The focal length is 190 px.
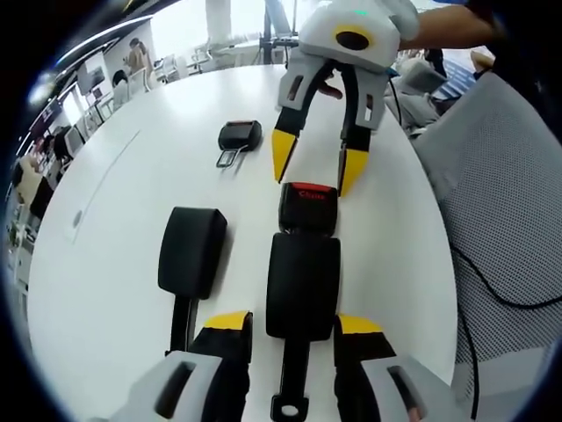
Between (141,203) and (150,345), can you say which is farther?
(141,203)

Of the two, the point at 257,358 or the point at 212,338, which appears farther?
the point at 257,358

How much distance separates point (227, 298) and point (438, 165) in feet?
1.111

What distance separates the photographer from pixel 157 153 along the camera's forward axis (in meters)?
0.225

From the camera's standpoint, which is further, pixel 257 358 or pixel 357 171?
pixel 357 171

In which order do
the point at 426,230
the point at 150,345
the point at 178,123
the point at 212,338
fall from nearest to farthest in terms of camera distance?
the point at 212,338
the point at 150,345
the point at 426,230
the point at 178,123

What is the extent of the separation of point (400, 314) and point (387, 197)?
5.02 inches

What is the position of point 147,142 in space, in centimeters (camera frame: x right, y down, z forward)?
(-26.5, -15.4, 24.5)

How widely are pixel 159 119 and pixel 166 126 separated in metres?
0.069

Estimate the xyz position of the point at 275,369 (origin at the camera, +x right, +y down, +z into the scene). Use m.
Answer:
(-0.011, 0.110, 0.112)

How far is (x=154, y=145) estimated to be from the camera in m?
0.237

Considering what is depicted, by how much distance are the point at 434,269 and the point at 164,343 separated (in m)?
0.274

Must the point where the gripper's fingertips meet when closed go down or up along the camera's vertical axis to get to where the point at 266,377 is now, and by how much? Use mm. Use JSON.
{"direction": "down", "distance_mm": 58}

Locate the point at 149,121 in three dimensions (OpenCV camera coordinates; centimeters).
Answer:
(-32.5, -24.2, 29.0)

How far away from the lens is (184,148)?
8.94 inches

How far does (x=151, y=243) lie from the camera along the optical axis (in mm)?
156

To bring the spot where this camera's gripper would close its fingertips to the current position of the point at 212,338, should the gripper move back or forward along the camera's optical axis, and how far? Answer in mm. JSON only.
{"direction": "back", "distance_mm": 45}

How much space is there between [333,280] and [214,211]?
10.4 cm

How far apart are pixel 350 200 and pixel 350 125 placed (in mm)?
78

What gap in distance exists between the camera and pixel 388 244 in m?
0.164

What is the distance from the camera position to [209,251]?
0.132 meters

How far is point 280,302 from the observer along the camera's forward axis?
112 millimetres

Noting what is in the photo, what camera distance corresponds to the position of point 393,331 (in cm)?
12.5

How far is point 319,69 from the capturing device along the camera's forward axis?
0.125 metres

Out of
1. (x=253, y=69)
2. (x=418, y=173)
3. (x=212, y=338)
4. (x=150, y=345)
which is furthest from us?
(x=253, y=69)

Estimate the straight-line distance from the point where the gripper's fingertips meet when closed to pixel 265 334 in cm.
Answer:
3.5

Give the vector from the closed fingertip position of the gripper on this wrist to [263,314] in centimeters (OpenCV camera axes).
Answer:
(-2.4, 1.1, 1.8)
